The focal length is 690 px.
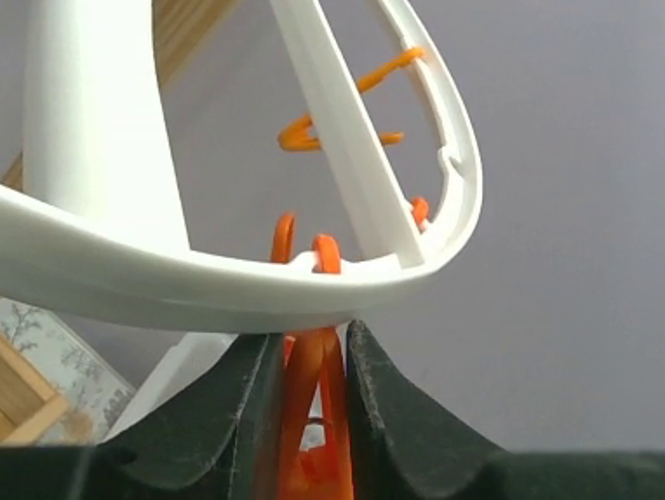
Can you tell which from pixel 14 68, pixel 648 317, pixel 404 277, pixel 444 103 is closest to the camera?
pixel 404 277

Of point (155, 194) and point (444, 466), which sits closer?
point (444, 466)

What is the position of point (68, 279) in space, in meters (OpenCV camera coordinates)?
(-0.035, 0.004, 0.090)

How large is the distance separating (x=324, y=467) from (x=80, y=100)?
0.08 metres

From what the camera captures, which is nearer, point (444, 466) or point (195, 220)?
point (444, 466)

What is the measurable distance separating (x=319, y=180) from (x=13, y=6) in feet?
1.02

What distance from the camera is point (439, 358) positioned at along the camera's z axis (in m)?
0.63

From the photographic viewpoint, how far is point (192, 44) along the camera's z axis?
1.270ft

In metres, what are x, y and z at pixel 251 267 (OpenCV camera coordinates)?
(-0.013, 0.003, 0.107)

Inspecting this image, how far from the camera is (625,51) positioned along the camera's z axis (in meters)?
0.49

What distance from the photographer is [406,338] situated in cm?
63.1

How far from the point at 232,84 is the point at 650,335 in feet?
1.35

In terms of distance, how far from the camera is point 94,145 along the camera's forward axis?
0.11 meters

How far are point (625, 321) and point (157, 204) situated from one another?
54.4 cm

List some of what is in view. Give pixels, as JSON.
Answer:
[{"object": "ring", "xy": [122, 253]}, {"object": "orange clip", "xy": [317, 427]}]

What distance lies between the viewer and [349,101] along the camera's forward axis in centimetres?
17.4

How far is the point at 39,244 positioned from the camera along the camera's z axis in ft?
0.28

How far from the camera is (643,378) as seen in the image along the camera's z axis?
23.45 inches
